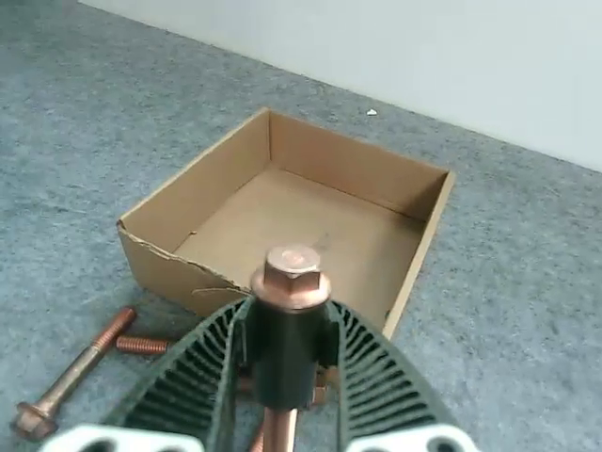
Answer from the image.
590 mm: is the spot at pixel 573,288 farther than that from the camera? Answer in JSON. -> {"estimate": false}
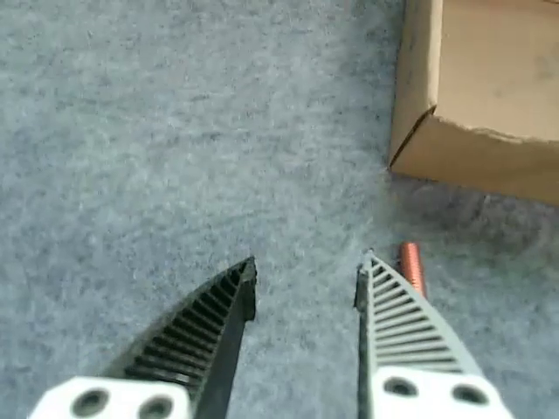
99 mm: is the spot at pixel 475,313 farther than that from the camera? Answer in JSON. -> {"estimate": true}
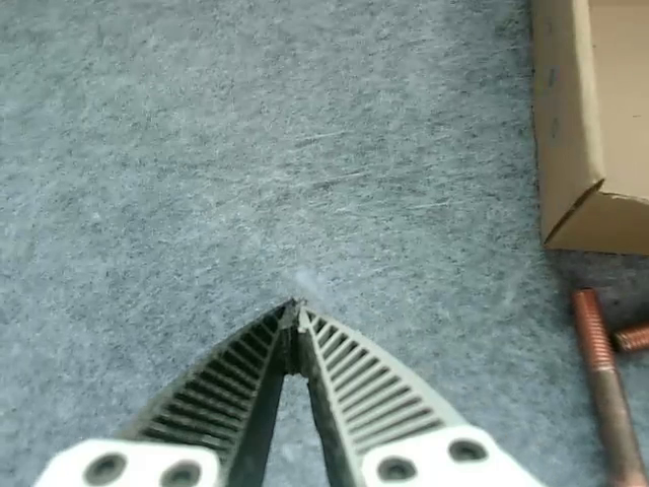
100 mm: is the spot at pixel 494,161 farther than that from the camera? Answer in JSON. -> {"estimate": true}
